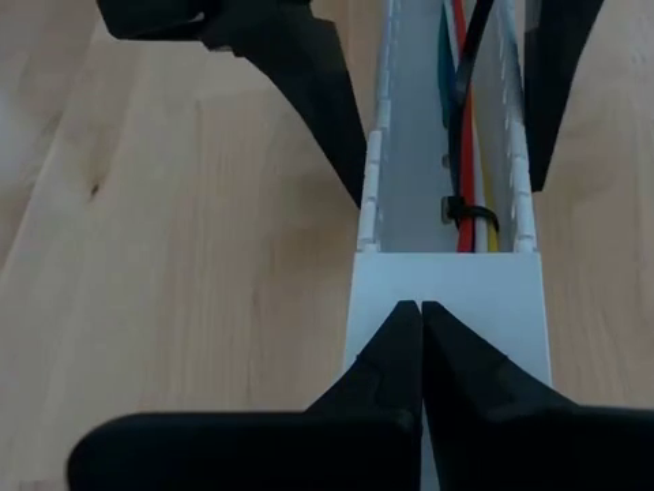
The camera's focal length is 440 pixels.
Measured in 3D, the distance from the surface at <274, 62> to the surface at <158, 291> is 10.9 centimetres.
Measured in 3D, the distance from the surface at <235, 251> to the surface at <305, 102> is 7.5 centimetres.
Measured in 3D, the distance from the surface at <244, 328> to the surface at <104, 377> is 6.0 centimetres.
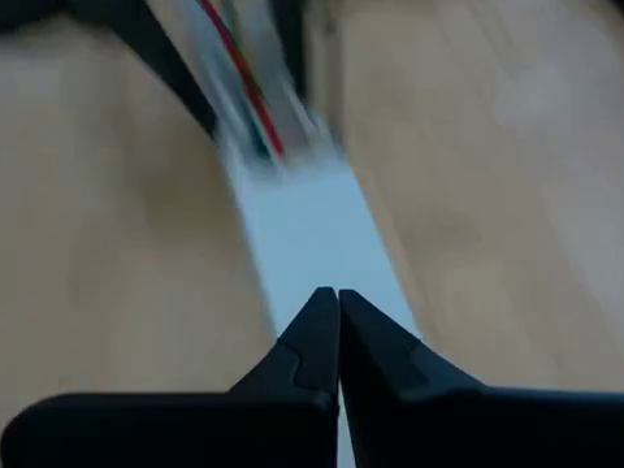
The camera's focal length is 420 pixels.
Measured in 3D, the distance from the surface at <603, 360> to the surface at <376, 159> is 15.9 centimetres.
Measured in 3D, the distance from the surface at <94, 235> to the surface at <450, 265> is 19.3 centimetres.
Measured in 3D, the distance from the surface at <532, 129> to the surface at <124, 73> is 26.6 centimetres.
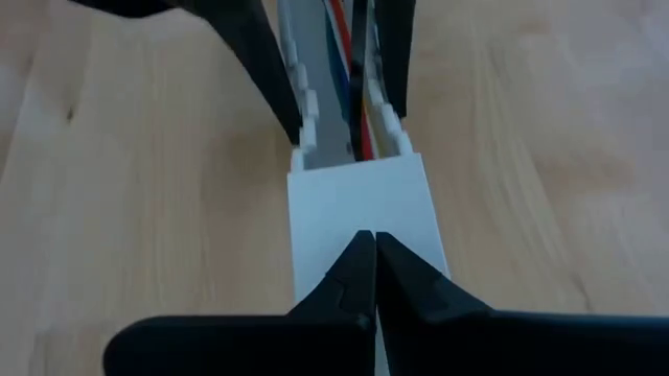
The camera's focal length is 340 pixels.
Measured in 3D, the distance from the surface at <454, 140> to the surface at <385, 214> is 8.5 centimetres.
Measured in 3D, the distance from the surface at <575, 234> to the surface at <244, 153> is 17.4 centimetres.
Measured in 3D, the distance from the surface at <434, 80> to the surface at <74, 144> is 22.2 centimetres.
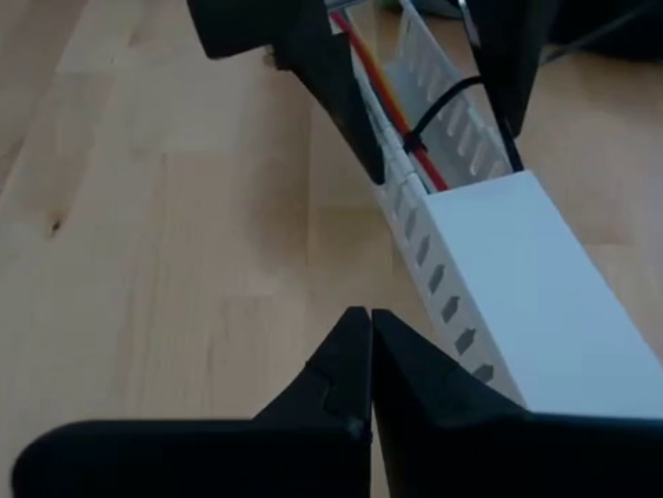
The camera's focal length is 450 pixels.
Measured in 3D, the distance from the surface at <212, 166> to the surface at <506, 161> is 15.6 centimetres.
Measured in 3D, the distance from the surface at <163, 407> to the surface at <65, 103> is 20.6 centimetres.
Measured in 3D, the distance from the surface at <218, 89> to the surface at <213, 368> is 18.1 centimetres.
